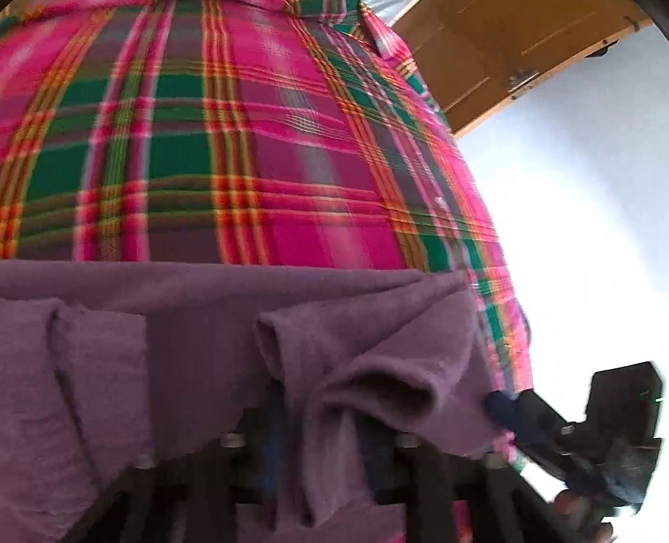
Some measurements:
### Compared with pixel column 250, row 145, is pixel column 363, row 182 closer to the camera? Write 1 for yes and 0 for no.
0

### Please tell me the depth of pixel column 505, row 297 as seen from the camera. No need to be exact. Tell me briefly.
About 298 millimetres.

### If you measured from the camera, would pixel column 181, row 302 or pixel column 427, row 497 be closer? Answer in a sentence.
Pixel column 427, row 497 is closest.

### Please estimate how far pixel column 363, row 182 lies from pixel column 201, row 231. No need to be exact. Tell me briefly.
130 millimetres or so.

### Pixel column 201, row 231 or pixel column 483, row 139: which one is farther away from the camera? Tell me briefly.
Farther: pixel column 483, row 139

